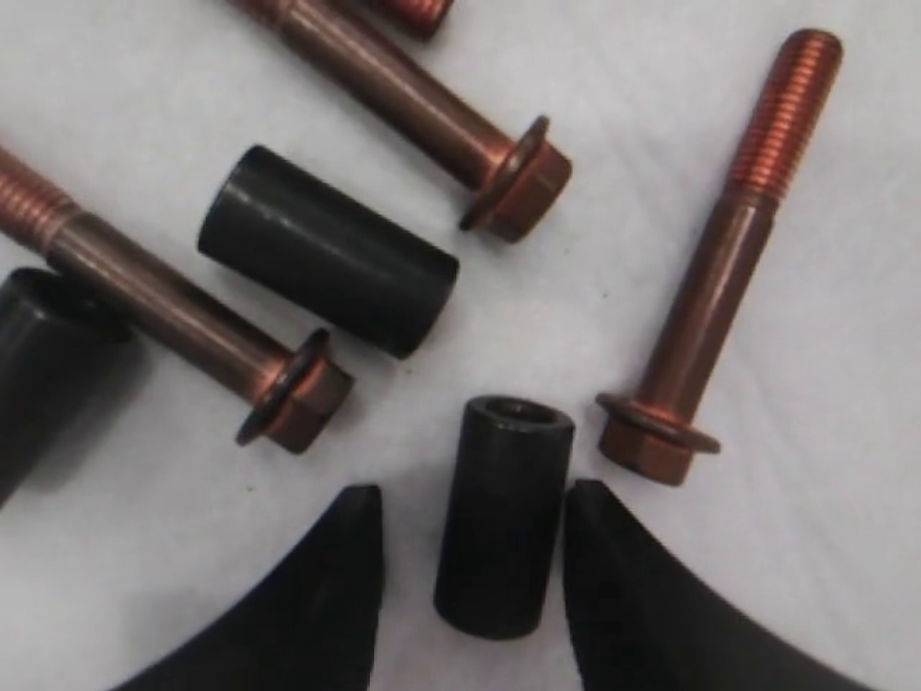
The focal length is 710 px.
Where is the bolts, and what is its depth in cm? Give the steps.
Pixel: (705, 288)
Opposite edges: (642, 475), (770, 69)
Apparent span = sqrt((770 - 642)^2 + (475 - 69)^2) = 426 px
Actual span: about 6.7 cm
Distance = focal length * actual span / apparent span = 710 * 6.7 / 426 = 11.2 cm
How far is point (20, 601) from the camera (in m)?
0.11
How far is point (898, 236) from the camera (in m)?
0.12
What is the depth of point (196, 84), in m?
0.10
